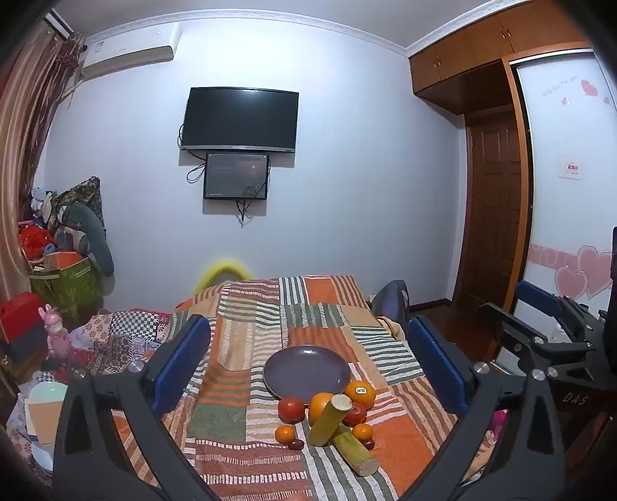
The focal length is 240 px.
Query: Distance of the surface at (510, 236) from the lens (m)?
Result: approx. 1.479 m
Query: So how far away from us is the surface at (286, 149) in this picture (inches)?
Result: approx. 55.2 in
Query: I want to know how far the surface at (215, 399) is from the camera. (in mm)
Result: approx. 380 mm
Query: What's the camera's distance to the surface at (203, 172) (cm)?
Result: approx. 134.4 cm
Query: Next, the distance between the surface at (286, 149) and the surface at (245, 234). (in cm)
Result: approx. 60.6 cm
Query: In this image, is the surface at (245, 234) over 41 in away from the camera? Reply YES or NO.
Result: YES
